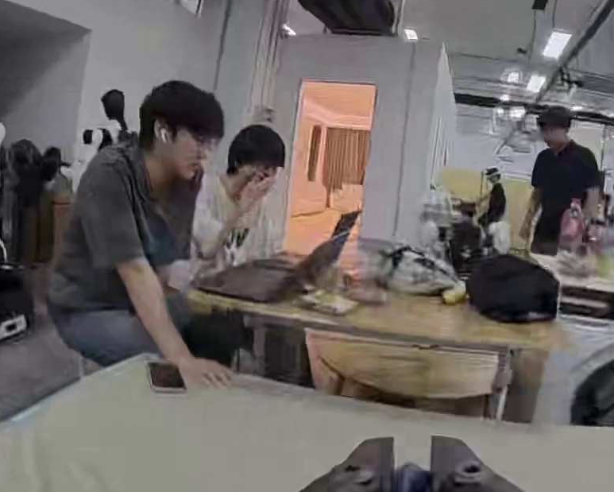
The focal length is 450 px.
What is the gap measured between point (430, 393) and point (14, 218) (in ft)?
14.257

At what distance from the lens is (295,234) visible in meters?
6.518

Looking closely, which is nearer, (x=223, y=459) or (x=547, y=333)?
(x=223, y=459)

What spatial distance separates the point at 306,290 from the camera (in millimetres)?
1179

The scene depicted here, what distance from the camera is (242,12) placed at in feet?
18.775

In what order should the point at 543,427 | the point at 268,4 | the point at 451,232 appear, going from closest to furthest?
the point at 543,427 < the point at 451,232 < the point at 268,4

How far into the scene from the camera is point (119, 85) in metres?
4.684

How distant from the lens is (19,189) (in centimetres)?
396.3

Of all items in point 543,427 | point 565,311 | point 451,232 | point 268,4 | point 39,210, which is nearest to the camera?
point 543,427

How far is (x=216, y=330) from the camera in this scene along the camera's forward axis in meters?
1.438

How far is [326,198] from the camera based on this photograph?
6.455 metres

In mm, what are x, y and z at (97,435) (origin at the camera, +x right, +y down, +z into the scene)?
(-398, 339, 743)

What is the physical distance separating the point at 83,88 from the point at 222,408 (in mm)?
4393

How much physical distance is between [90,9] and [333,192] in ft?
13.024

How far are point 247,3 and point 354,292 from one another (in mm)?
5704

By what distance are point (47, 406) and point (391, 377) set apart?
41.12 inches

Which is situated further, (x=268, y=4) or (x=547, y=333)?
(x=268, y=4)

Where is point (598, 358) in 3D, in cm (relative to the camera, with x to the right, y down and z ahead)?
(83.7, 33.8, 110.4)

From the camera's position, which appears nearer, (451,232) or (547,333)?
(547,333)

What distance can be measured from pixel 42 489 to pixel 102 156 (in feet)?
2.956

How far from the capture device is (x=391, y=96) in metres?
5.937

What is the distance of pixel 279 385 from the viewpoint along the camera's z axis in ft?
3.507

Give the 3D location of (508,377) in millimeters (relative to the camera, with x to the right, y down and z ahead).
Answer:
(603, 408, 1246)
